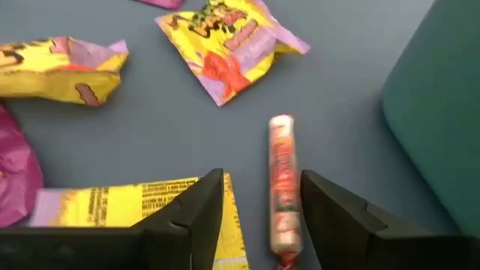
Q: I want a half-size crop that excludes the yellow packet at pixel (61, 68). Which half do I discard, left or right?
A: left
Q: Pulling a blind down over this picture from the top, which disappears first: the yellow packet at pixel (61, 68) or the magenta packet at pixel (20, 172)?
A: the yellow packet
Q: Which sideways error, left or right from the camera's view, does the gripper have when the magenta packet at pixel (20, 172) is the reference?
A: right
